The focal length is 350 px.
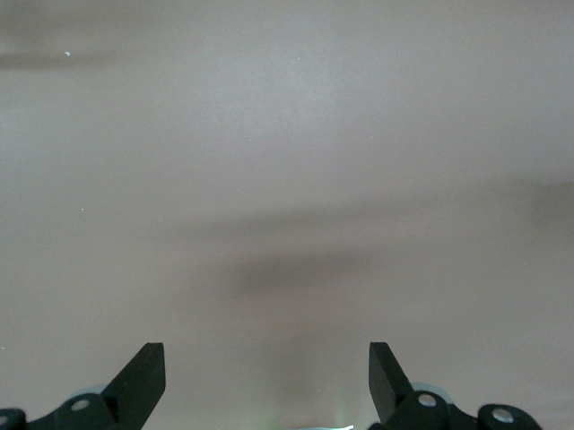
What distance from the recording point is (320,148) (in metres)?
0.55

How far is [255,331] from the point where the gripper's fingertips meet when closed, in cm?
49.7

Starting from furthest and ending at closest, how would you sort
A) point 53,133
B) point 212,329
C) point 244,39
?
point 212,329
point 53,133
point 244,39

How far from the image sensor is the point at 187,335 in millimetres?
639

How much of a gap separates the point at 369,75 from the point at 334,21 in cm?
9.2

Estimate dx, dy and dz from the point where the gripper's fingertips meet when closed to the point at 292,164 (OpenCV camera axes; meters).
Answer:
(0.015, -0.150, 0.394)

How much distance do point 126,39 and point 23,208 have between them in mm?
328

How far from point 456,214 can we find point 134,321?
1.960ft

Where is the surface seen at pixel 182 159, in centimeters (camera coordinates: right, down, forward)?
(-17.2, -9.6, 55.7)

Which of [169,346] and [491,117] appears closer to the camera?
[491,117]

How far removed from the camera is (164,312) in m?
0.63

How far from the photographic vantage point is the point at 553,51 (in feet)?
1.68

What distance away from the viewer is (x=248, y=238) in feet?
1.94

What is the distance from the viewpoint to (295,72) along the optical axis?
52.2 centimetres

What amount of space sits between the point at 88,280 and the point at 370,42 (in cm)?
61.3

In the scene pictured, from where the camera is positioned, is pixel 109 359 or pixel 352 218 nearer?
pixel 352 218

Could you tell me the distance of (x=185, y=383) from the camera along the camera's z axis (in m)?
0.67

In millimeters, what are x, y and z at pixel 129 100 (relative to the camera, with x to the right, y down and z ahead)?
(-248, -183, 533)

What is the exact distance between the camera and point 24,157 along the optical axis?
556 mm

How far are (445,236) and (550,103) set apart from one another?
25.7cm

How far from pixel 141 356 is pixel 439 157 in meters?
0.53

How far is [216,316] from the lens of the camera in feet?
2.06

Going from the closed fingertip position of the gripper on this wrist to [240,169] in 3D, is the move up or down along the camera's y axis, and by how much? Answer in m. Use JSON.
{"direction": "up", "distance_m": 0.141}

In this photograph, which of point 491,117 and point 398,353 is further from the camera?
point 398,353

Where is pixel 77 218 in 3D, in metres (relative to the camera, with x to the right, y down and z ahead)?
(-0.358, -0.001, 0.583)

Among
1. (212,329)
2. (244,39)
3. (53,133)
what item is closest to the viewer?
(244,39)

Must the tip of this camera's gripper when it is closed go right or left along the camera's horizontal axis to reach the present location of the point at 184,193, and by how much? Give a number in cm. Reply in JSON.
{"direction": "left", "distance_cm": 16.3}
